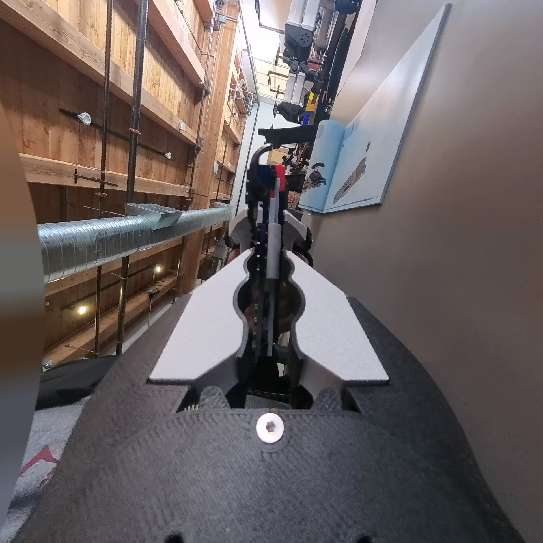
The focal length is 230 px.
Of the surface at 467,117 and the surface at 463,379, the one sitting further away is the surface at 467,117.
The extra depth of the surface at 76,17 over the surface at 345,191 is 212 cm.
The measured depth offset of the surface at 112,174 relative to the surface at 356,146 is 277 cm.
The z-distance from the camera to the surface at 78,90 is 260 cm.
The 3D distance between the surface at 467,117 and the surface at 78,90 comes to 394 cm.
